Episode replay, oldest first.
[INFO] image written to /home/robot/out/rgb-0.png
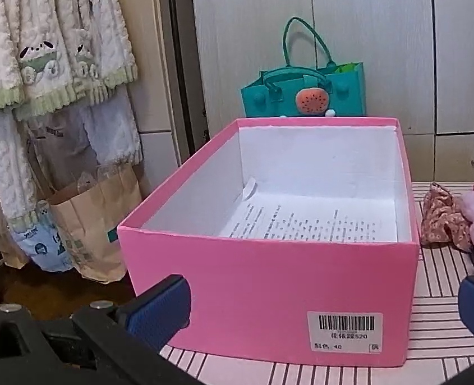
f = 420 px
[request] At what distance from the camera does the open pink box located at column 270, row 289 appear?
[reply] around 10.4 inches
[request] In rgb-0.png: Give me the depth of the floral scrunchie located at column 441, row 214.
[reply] around 15.6 inches
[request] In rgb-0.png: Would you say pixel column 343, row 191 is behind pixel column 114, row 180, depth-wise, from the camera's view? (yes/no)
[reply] no
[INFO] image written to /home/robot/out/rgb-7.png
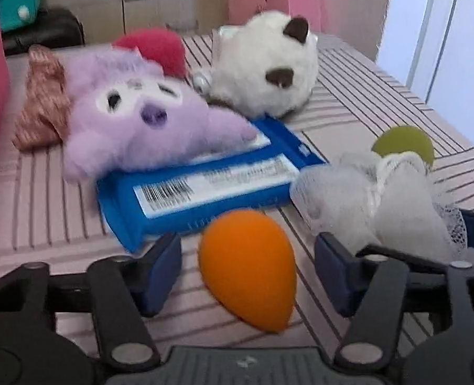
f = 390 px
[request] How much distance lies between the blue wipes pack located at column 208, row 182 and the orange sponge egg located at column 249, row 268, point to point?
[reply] around 2.8 inches
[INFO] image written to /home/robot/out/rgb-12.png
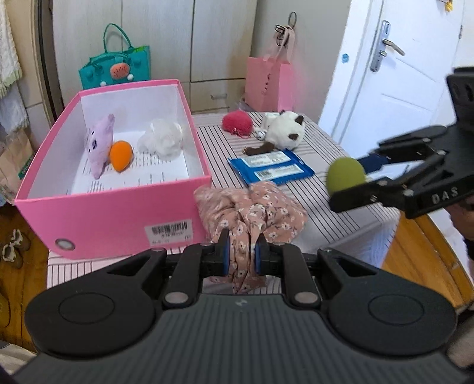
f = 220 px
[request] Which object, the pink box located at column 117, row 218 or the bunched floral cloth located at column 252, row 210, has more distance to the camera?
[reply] the pink box
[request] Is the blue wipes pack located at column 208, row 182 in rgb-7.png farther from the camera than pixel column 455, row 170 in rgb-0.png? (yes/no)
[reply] no
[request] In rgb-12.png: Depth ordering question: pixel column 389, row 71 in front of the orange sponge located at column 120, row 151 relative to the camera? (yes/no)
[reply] no
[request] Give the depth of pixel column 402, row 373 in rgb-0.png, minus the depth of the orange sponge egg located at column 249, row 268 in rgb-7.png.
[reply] 4.6 inches
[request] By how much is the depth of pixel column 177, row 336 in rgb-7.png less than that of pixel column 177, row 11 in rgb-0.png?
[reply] 44.9 inches
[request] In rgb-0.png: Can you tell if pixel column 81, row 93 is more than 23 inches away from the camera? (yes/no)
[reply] yes
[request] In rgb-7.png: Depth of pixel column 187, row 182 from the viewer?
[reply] around 8.0 inches
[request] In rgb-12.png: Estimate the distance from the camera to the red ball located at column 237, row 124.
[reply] around 17.4 inches
